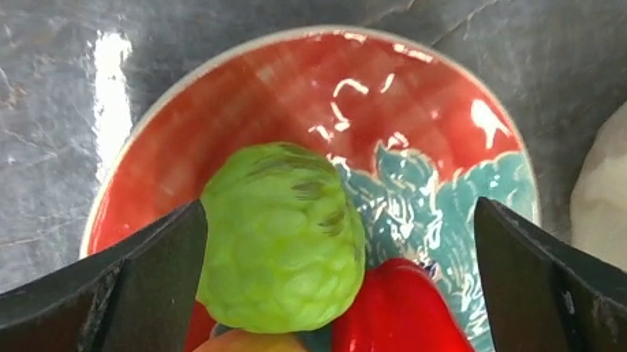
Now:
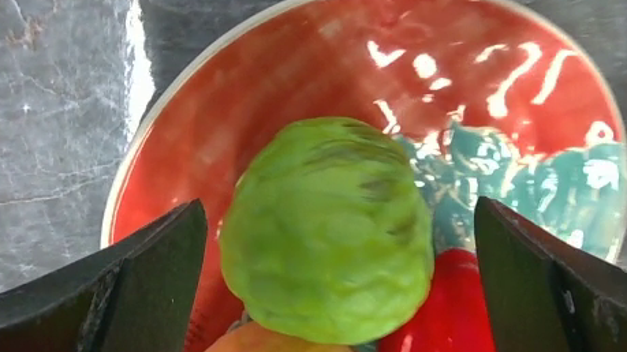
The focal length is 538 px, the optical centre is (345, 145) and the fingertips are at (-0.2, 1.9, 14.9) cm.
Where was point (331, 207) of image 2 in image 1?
[270, 207]
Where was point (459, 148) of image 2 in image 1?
[387, 168]
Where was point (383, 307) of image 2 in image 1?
[320, 288]
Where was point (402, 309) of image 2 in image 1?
[338, 291]
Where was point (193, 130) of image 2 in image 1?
[156, 165]
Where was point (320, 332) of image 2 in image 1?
[271, 317]
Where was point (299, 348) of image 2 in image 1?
[259, 348]
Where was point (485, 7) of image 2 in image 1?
[393, 48]
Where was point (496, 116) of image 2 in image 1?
[415, 139]
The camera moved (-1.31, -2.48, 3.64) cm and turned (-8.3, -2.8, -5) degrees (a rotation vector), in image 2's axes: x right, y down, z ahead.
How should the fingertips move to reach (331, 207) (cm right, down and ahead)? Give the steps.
Same point in image 1: (270, 207)
Lens distortion: small
Corrected for the turn = (270, 207) rotated by (8.3, 2.8, 5) degrees = (295, 123)
Shift in y = 123 - 207 = -84 px
Pixels from centre = 123 - 145 = -22 px
Depth = (focal length · move down - pixels from centre · move ahead) / shift = (538 · (-2.48) - (-22) · 3.64) / (-84) = (-1334.24 - (-80.08)) / (-84) = -1254.16 / (-84) = 14.9 cm
Right of the camera = (x - centre x) · depth / focal length = (331 - 345) · 14.9 / 538 = -0.4 cm
Down from the camera = (y - centre y) · depth / focal length = (207 - 145) · 14.9 / 538 = 1.7 cm
Offset = (right, down, depth) - fingertips = (-0.4, 1.7, 14.9) - (-0.2, 1.9, 14.9) = (-0.2, -0.2, 0.0) cm
Between the fingers? yes
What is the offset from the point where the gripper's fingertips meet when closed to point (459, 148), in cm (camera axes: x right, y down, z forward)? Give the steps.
Same point in image 1: (387, 168)
Lens distortion: small
Corrected for the turn = (387, 168) rotated by (8.3, 2.8, 5) degrees = (415, 95)
Shift in y = 95 - 148 = -53 px
Pixels from centre = 95 - 145 = -50 px
Depth = (focal length · move down - pixels from centre · move ahead) / shift = (538 · (-2.48) - (-50) · 3.64) / (-53) = (-1334.24 - (-182)) / (-53) = -1152.24 / (-53) = 21.7 cm
Right of the camera = (x - centre x) · depth / focal length = (459 - 345) · 21.7 / 538 = 4.6 cm
Down from the camera = (y - centre y) · depth / focal length = (148 - 145) · 21.7 / 538 = 0.1 cm
Offset = (right, down, depth) - fingertips = (4.6, 0.1, 21.7) - (-0.2, 1.9, 14.9) = (4.8, -1.8, 6.8) cm
Between the fingers? no
